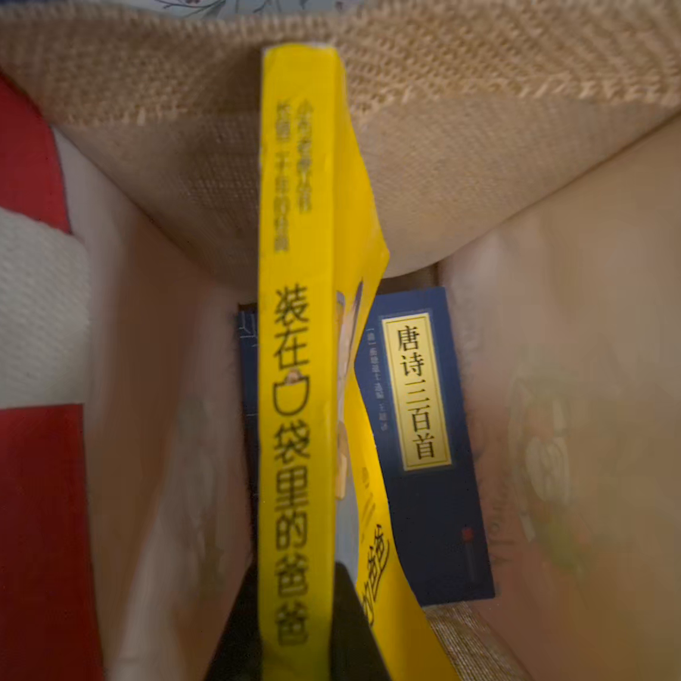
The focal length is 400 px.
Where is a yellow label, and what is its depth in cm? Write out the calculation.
Position in the image: (420, 433)
Endpoints: (392, 394), (440, 387)
Apparent size = sqrt((440 - 392)^2 + (394 - 387)^2) = 49 px
Physical size: about 2.7 cm
Distance = focal length * physical size / apparent size = 400 * 2.7 / 49 = 22.0 cm
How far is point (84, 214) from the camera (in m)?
0.090
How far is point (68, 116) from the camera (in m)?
0.081
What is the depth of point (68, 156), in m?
0.086
